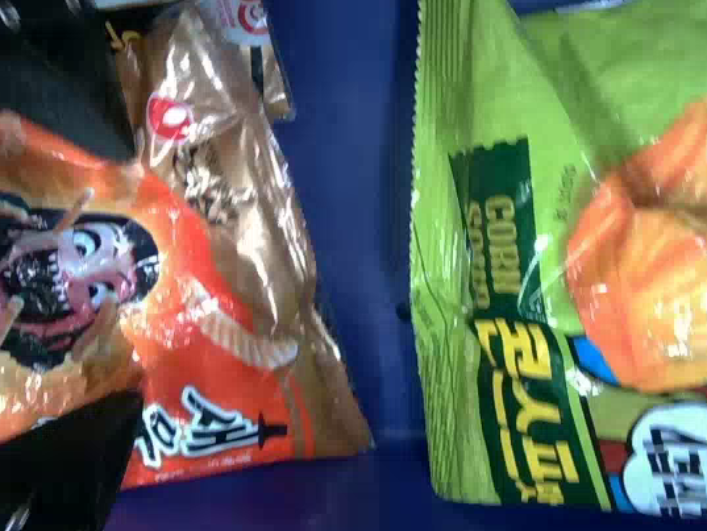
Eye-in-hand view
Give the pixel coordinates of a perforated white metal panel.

This photo doesn't show any perforated white metal panel.

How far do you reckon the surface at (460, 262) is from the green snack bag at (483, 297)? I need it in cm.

roughly 1.2 cm

